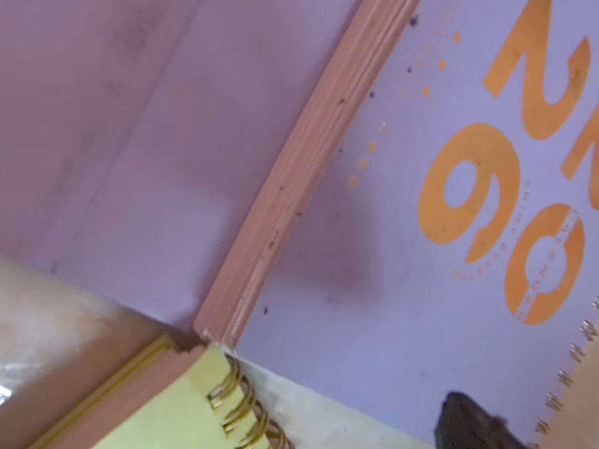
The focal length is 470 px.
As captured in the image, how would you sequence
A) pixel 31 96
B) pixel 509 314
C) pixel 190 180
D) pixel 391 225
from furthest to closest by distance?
pixel 509 314 → pixel 391 225 → pixel 190 180 → pixel 31 96

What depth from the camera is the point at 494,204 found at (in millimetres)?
142

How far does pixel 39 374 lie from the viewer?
3.83 inches

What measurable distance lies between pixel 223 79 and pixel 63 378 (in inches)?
2.79

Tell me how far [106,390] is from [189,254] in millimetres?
34

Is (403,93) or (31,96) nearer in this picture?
(31,96)

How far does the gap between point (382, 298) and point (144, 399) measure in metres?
0.061

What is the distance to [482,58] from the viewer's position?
12.2cm

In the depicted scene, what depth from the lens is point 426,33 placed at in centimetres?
11.0

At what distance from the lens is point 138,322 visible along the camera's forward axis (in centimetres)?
10.7

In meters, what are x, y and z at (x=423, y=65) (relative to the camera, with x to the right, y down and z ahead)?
(0.027, -0.034, 0.113)

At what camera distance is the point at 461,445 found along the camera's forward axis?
0.102 m

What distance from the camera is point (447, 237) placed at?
0.135 meters

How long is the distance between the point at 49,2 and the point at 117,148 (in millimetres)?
29

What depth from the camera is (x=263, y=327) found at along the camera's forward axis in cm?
10.7

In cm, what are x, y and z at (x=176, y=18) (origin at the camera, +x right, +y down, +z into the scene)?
(-2.5, -3.9, 8.9)

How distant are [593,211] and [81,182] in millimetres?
155

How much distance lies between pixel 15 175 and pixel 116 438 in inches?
2.18

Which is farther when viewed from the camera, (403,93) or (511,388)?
(511,388)

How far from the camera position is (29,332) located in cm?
9.3

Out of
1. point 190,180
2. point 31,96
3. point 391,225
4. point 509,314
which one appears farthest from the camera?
point 509,314

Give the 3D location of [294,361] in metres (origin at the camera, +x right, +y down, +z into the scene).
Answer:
(-0.003, 0.029, 0.116)

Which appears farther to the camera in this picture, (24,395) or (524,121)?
(524,121)
